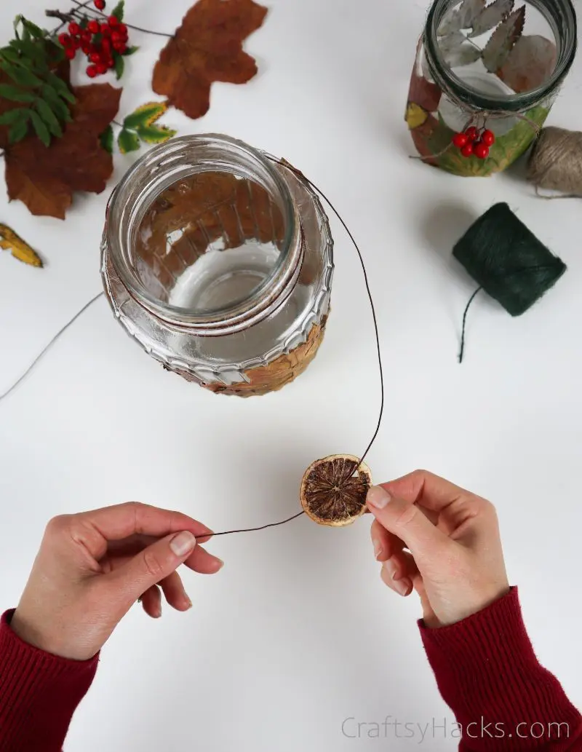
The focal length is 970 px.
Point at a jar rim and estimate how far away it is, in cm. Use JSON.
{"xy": [129, 222], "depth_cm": 50.8}
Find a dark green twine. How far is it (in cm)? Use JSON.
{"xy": [507, 263], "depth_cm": 61.4}
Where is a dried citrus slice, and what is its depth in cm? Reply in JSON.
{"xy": [335, 489], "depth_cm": 62.4}
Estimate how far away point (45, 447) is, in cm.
65.5
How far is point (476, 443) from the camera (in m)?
0.648
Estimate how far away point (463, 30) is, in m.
0.611
